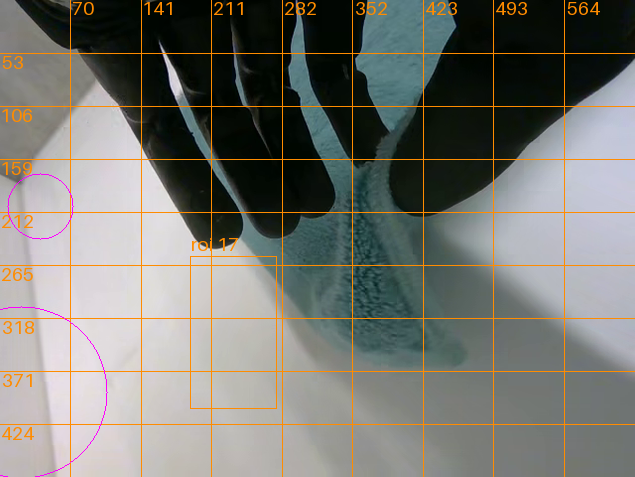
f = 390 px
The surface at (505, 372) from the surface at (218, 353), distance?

I get 17.0 cm.

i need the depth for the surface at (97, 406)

Close to 29.8 cm.

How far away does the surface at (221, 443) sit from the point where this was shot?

23.1 cm, roughly.

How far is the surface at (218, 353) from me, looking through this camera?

Around 25.3 cm.

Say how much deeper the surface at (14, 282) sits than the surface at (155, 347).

By about 13.1 cm.

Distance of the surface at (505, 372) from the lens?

16.7 cm or so.

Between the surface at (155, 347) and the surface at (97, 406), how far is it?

approx 7.1 cm

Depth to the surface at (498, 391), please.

It's about 16.6 cm away.

